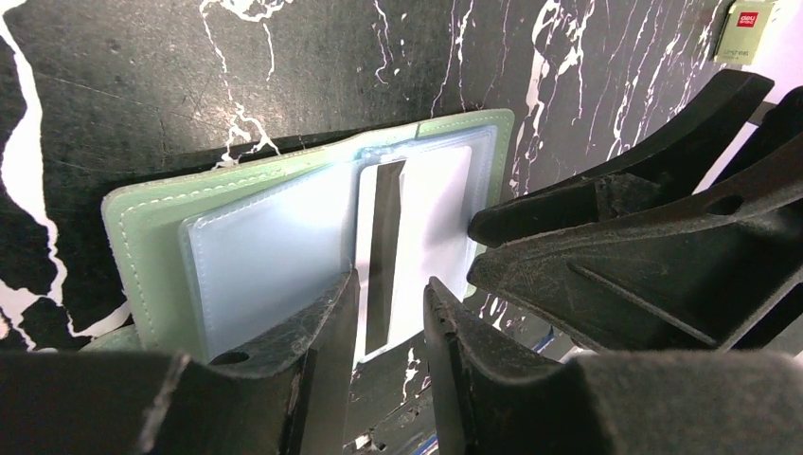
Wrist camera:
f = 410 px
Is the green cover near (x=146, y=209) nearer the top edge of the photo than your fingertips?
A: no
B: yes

B

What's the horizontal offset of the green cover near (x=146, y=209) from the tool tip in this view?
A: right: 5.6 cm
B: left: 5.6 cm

B

